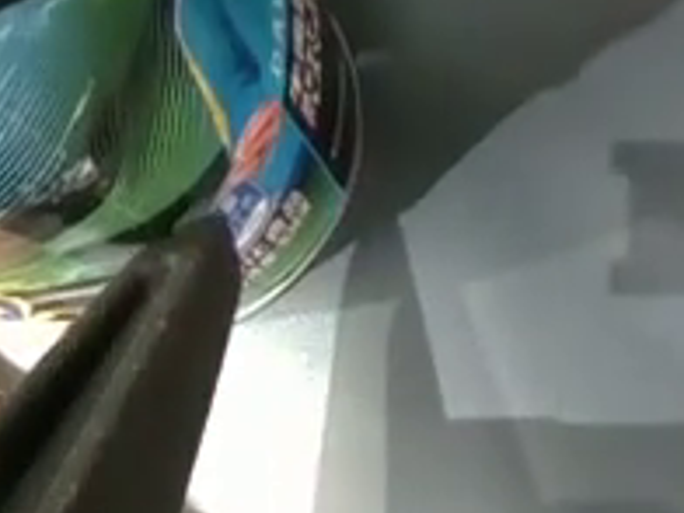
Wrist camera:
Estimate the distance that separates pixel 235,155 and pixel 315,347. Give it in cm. approx. 5.4 cm
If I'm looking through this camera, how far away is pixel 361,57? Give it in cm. approx. 19.1 cm
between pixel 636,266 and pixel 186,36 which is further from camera pixel 636,266
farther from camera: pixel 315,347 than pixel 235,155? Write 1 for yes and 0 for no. 1
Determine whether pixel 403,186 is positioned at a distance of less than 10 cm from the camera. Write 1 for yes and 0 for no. 0
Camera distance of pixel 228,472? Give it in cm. approx. 17.8 cm
